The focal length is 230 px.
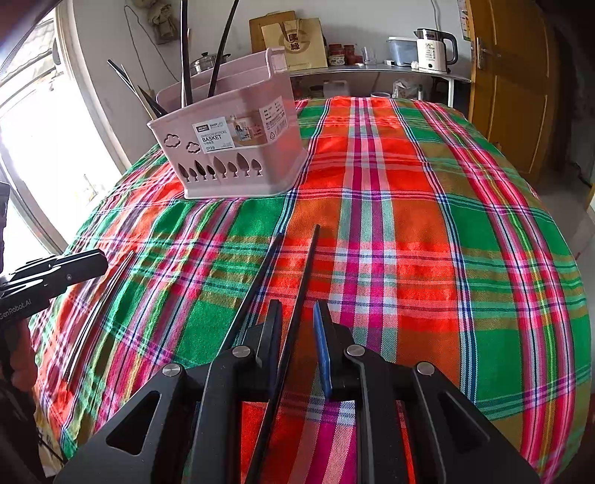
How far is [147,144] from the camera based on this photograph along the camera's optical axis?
3.729 feet

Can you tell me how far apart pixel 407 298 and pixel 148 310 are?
196mm

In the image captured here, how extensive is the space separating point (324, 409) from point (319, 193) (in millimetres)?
172

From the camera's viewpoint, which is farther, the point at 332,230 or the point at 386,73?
the point at 386,73

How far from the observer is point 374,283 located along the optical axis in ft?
0.46

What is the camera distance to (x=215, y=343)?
5.28 inches

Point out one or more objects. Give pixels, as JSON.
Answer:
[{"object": "wooden door", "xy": [513, 86]}, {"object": "paper bag", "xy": [301, 43]}, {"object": "kettle", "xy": [433, 50]}, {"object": "metal chopsticks", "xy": [97, 309]}]

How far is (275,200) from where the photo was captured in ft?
0.69

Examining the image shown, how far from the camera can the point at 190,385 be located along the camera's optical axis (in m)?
0.06

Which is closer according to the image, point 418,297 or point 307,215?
point 418,297

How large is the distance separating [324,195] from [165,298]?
16.4 cm

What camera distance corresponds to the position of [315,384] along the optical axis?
4.26 inches

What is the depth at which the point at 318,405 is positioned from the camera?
100mm

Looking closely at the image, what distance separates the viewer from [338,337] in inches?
3.59

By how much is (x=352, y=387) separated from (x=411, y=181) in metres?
0.19

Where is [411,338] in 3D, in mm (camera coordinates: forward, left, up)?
(111, -66, -50)

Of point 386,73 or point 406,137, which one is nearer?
point 406,137

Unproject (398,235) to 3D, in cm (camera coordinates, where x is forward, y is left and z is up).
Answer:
(15.7, -7.5, 1.1)
